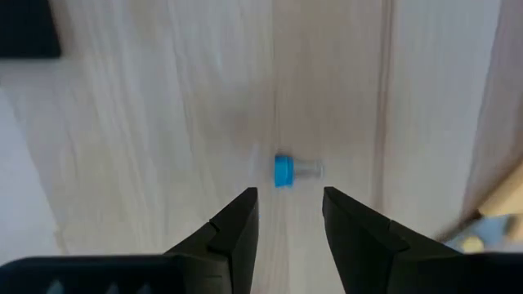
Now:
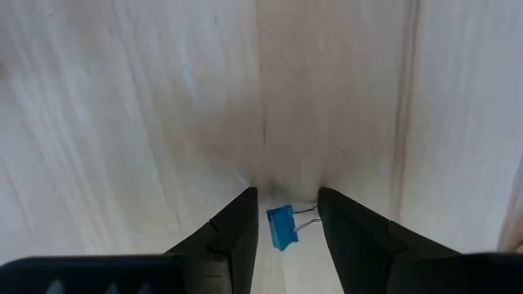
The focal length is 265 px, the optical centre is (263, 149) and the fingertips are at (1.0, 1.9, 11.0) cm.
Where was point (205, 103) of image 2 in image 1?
[232, 89]
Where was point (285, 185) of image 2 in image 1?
[291, 151]
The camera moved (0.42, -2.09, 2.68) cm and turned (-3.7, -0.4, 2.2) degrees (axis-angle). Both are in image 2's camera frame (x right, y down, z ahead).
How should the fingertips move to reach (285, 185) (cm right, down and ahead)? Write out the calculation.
In image 1: (291, 151)
Lens distortion: small
With the camera's turn undone = (291, 151) rotated by (3.7, 0.4, -2.2) degrees = (293, 133)
Shift in y = 133 - 185 = -52 px
Pixels from centre = 133 - 149 = -16 px
Depth = (focal length * move down - pixels from centre * move ahead) / shift = (265 * (-2.09) - (-16) * 2.68) / (-52) = (-553.85 - (-42.88)) / (-52) = -510.97 / (-52) = 9.8 cm
Right of the camera = (x - centre x) * depth / focal length = (285 - 263) * 9.8 / 265 = 0.8 cm
Down from the camera = (y - centre y) * depth / focal length = (185 - 149) * 9.8 / 265 = 1.3 cm
Offset = (right, down, depth) - fingertips = (0.8, 1.3, 9.8) - (1.0, 1.9, 11.0) = (-0.2, -0.6, -1.2) cm
Would closing now pinch that exact spot? yes
